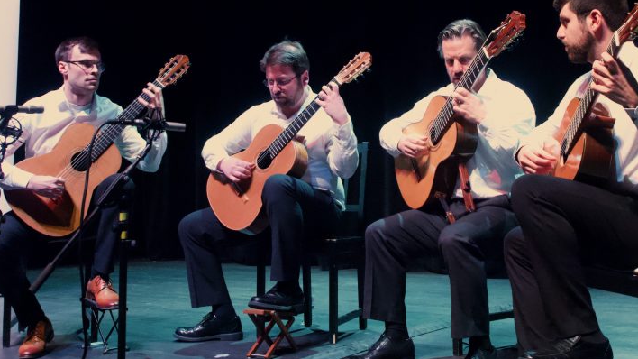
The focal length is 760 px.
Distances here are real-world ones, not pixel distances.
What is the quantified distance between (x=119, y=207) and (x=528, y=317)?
3.84 feet

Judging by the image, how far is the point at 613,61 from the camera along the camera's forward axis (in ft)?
5.97

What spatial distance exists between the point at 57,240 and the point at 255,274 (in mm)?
2595

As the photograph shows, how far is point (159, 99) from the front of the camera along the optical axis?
299 cm

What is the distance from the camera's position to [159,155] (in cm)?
351

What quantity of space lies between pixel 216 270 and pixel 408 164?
993 millimetres

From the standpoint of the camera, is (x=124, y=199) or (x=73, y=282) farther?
(x=73, y=282)

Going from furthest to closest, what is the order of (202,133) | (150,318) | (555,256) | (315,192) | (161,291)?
(202,133) > (161,291) > (150,318) > (315,192) > (555,256)

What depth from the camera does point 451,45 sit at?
2.91m

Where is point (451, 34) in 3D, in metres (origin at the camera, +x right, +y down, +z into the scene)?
(0.51, -0.56, 2.92)

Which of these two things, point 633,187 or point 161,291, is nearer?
point 633,187

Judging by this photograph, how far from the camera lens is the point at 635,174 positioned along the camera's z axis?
203cm

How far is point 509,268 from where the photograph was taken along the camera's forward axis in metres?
2.27

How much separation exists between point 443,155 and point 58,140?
1741 mm

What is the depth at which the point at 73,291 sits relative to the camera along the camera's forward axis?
4786mm

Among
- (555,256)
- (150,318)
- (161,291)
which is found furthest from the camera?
(161,291)

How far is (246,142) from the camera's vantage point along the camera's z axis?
3.65 meters

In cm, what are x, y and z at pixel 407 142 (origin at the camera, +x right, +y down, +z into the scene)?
(34, -14, 293)

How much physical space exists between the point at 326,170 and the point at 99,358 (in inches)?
47.7

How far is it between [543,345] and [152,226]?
193 inches

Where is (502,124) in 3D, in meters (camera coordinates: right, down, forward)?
(0.68, -0.20, 2.80)

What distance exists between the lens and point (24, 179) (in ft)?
10.4
